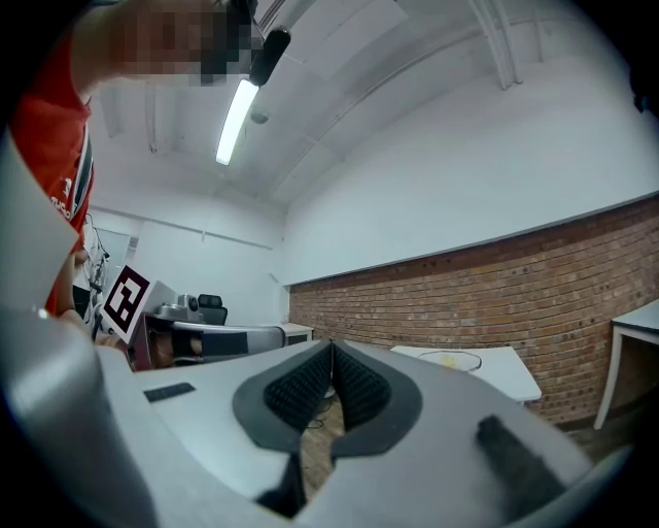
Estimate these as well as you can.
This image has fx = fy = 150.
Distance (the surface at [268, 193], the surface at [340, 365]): 11.6 ft.
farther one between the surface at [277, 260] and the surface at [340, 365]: The surface at [277, 260].
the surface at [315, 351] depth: 0.3 ft.
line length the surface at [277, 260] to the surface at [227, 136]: 7.4 ft.
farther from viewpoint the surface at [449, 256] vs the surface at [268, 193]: The surface at [268, 193].
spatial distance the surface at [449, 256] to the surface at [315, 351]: 4.5 ft.
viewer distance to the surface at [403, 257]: 4.0 ft.
